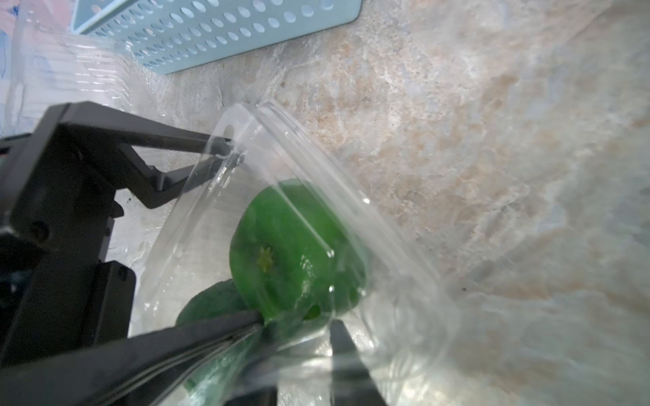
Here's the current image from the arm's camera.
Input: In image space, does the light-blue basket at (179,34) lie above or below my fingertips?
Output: above
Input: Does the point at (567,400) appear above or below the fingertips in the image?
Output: below
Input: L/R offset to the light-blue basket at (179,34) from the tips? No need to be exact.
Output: left 0.12 m
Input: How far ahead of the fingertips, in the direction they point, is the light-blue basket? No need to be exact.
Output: 0.17 m
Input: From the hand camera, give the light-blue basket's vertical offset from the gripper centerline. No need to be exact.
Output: up 0.12 m
